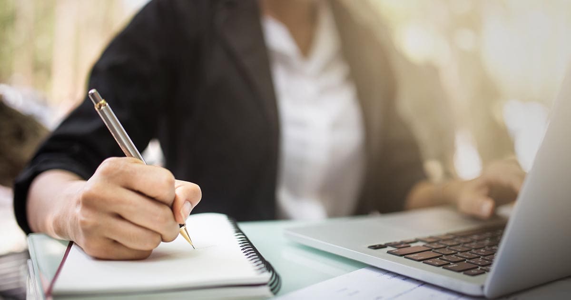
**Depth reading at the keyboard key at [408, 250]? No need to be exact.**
About 382 mm.

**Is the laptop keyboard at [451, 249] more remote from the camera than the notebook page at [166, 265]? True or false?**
True.

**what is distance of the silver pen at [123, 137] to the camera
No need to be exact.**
About 346 mm.

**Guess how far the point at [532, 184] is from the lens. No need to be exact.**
About 289 mm.

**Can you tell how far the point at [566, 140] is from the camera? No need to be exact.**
About 302 mm.

